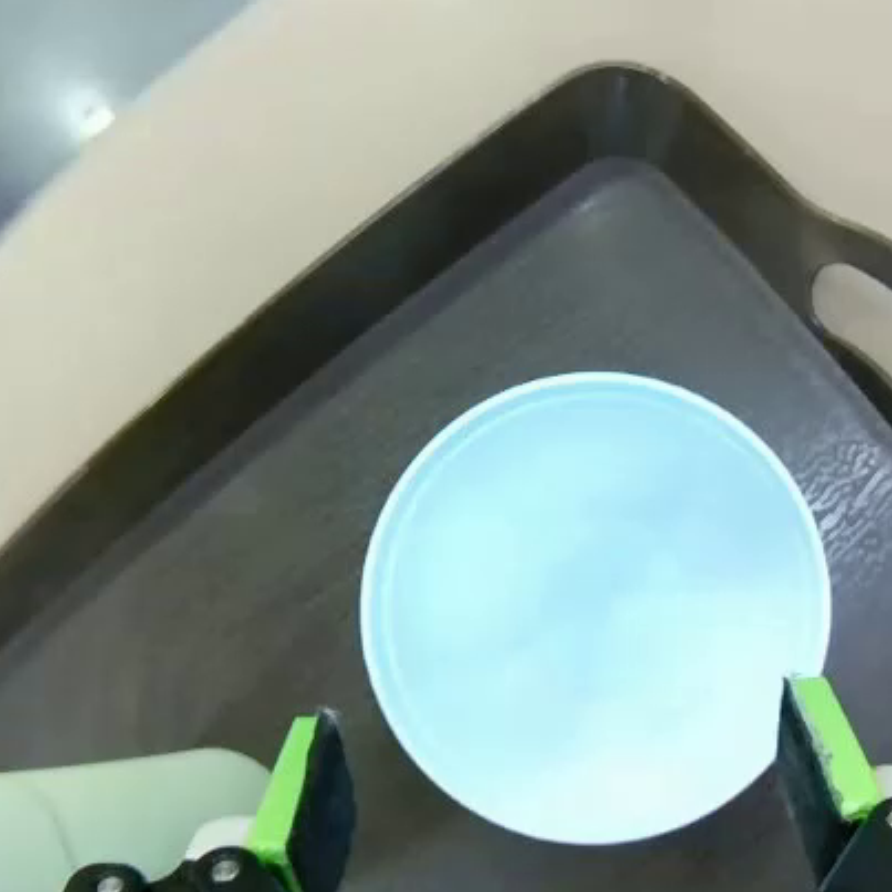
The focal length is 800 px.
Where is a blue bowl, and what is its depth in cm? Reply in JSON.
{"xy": [596, 576], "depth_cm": 19.5}
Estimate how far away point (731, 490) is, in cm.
18.4
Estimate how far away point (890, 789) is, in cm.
10.0
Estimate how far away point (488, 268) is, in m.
0.26
